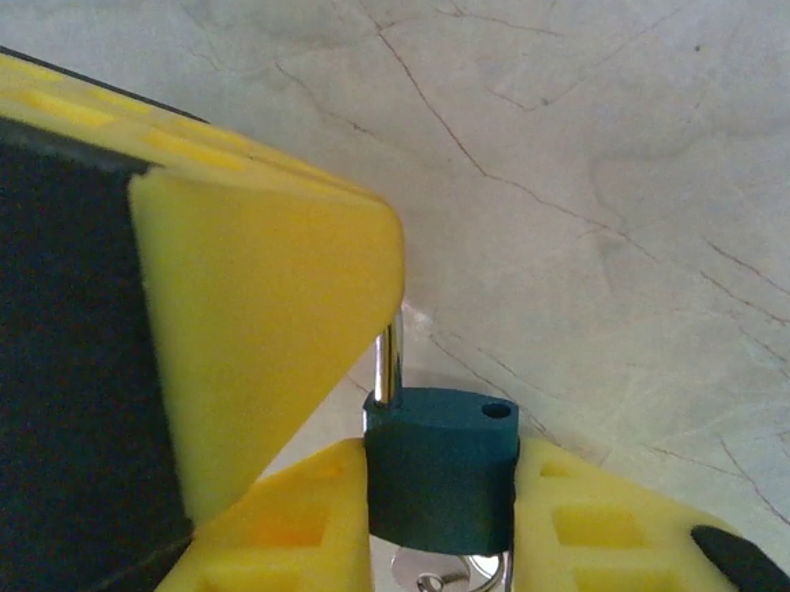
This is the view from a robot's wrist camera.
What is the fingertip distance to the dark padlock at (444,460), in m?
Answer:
0.013
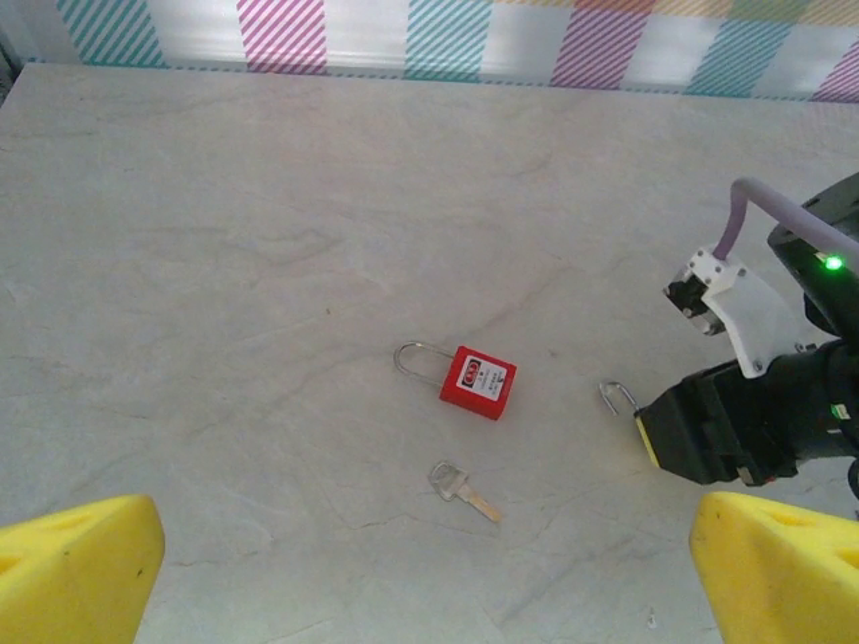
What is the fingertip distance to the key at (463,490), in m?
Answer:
0.269
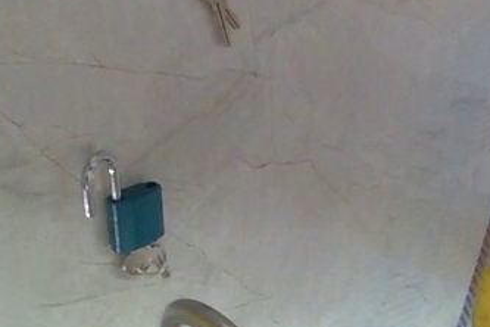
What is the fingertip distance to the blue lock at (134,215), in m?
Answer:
0.156
